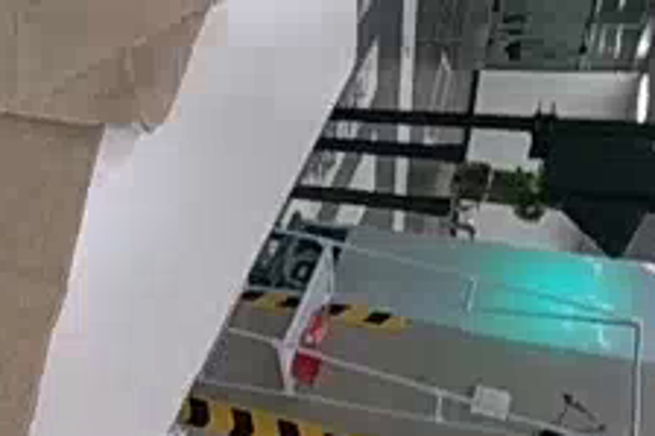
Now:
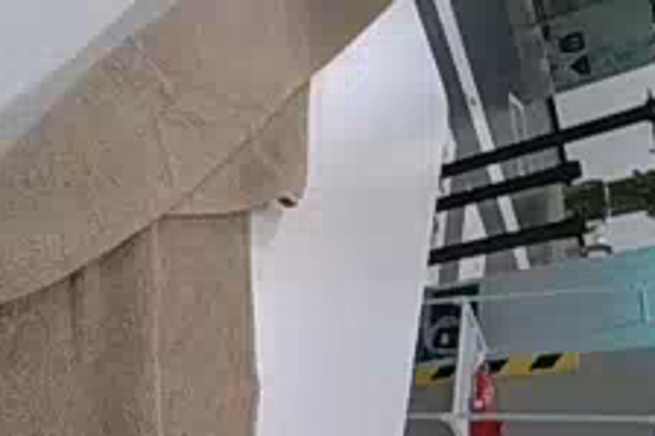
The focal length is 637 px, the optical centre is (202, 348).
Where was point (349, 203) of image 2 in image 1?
[218, 136]
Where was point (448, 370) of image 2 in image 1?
[294, 301]
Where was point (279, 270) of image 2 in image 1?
[122, 187]
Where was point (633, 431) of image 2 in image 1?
[419, 397]
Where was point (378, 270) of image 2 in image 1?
[228, 207]
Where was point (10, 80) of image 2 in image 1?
out of view
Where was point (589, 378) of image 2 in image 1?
[406, 343]
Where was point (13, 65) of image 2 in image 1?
out of view
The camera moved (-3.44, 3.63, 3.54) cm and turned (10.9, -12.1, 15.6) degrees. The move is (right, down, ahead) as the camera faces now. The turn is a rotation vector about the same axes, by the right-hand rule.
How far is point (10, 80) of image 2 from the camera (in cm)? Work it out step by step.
In image 1: out of view, so can't triangulate
Depth ≈ 31.2 cm
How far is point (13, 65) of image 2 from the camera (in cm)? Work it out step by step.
In image 1: out of view, so can't triangulate
Depth ≈ 31.5 cm
